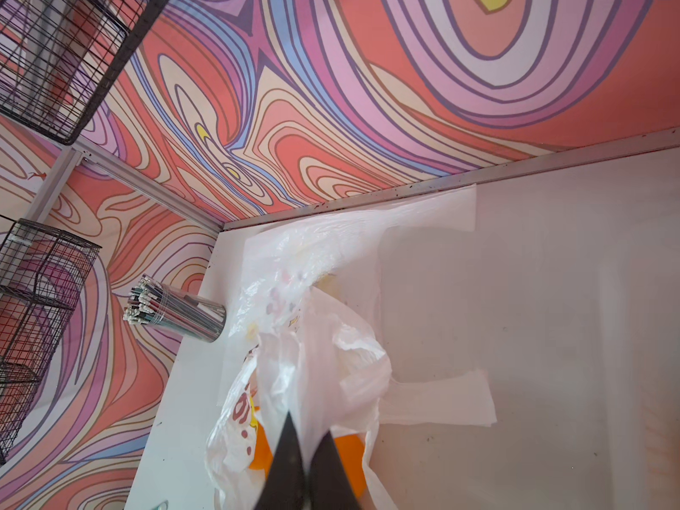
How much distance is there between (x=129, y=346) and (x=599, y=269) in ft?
2.832

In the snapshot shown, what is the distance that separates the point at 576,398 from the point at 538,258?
0.129 m

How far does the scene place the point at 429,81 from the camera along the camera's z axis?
0.349 meters

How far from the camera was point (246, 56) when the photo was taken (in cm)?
35.9

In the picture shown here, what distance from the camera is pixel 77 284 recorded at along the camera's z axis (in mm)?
560

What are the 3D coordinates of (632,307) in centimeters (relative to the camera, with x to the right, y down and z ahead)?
(25.3, 4.3, 28.7)

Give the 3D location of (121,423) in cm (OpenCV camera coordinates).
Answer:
(-53.1, 38.0, 62.8)

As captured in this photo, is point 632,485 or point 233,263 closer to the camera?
point 632,485

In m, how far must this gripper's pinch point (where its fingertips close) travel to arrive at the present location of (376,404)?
0.028

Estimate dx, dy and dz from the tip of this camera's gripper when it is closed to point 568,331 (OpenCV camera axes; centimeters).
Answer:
(22.6, 1.7, 20.7)

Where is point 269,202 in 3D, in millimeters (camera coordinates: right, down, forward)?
(-172, -118, 663)

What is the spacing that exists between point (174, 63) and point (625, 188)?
0.557m

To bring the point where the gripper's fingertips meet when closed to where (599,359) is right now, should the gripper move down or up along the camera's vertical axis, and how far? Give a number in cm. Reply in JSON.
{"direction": "down", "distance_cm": 3.5}

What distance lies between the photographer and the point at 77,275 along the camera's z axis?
0.560m

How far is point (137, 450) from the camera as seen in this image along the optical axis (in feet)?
2.145

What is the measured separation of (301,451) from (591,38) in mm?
389

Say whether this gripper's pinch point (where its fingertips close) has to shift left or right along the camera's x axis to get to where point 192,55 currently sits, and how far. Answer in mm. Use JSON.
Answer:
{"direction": "left", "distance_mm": 192}

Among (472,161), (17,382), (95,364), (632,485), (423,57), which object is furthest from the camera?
(95,364)

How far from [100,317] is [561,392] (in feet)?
2.698

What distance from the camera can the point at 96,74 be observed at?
41.5 cm

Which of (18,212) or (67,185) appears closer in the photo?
(18,212)

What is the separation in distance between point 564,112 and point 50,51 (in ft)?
2.111

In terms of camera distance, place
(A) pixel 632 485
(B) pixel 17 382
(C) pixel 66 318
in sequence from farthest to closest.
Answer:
(C) pixel 66 318 > (B) pixel 17 382 > (A) pixel 632 485

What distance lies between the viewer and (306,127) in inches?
17.53

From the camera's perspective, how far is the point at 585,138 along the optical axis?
0.372 meters

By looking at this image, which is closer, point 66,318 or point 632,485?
point 632,485

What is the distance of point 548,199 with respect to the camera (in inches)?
14.09
